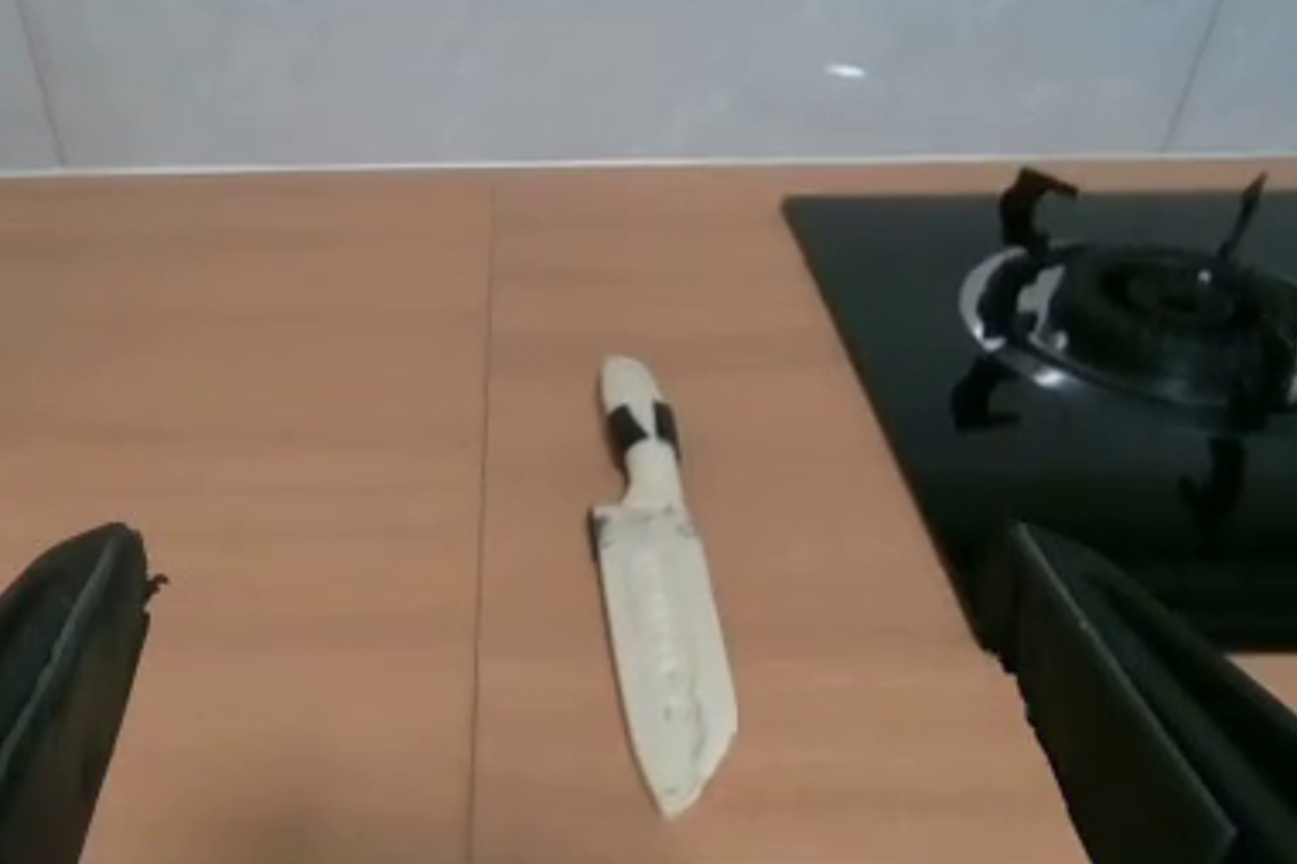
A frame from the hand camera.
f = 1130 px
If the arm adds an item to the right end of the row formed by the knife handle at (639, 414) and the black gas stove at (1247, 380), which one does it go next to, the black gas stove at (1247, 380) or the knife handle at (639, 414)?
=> The black gas stove
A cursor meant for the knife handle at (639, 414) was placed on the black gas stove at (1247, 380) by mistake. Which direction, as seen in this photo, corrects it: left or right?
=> Left
